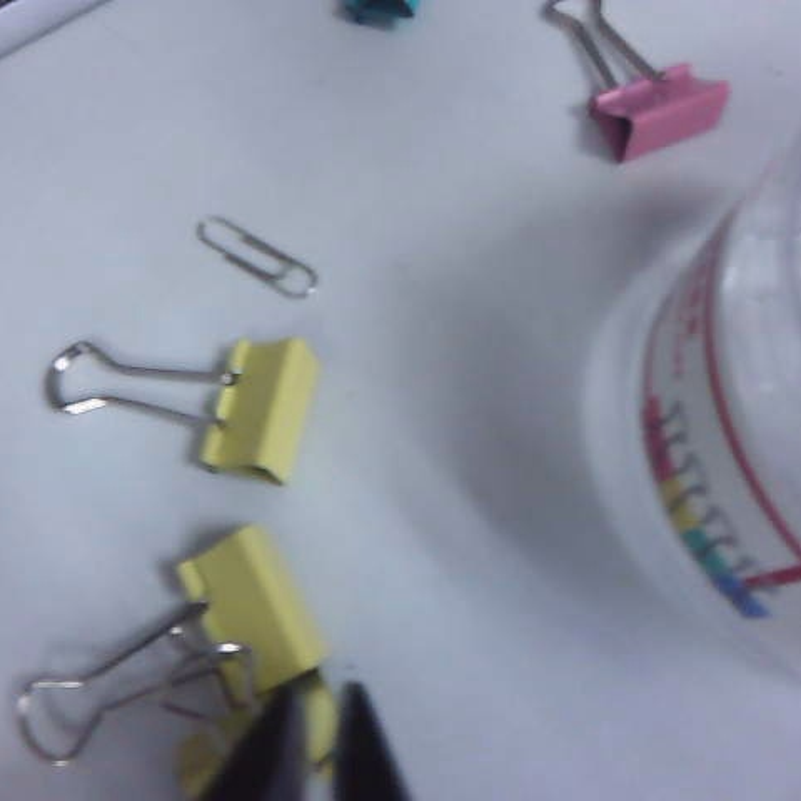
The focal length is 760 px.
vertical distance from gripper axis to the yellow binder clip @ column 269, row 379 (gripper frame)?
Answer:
Up 0.015 metres.
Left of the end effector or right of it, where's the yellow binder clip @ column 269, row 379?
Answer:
Left.
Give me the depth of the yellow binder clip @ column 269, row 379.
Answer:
0.139 metres.
